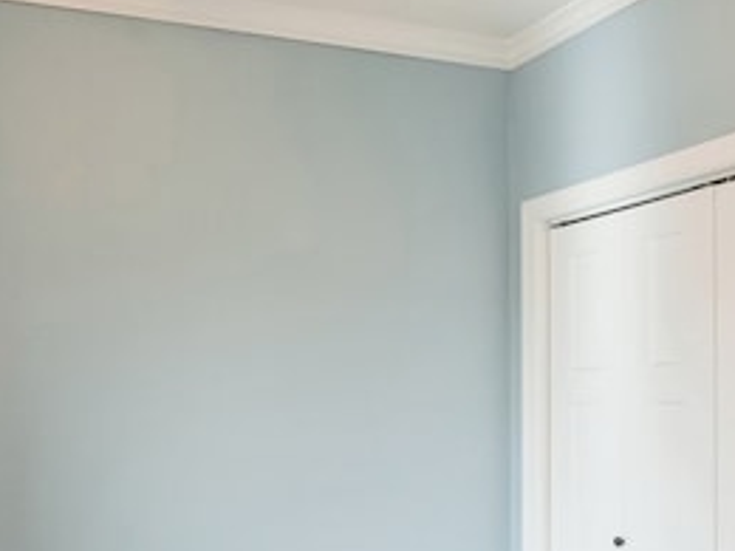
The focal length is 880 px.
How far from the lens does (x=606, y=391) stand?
9.88ft

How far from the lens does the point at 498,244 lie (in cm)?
338

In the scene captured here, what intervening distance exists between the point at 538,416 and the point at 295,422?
2.82 feet

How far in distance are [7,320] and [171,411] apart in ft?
1.92

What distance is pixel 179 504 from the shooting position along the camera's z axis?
2652 mm

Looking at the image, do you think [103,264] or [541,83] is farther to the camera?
[541,83]

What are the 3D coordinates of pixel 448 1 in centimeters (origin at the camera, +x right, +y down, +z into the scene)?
(22, -86, 310)

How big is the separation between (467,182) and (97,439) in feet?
5.31

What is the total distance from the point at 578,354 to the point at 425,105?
1.00 metres

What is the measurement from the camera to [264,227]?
9.61ft

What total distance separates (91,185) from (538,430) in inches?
67.8

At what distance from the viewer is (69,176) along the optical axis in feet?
8.56

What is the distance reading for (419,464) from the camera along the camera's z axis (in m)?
3.11

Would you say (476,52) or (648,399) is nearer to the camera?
(648,399)

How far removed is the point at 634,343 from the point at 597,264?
0.30 metres

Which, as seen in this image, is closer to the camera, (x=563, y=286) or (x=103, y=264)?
(x=103, y=264)

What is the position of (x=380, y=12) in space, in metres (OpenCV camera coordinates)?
(0.01, -0.85, 3.13)

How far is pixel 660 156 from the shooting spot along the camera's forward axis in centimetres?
287

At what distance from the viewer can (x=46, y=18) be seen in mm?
2635

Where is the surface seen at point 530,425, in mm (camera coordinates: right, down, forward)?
(537, 531, 3213)

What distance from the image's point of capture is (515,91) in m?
3.47
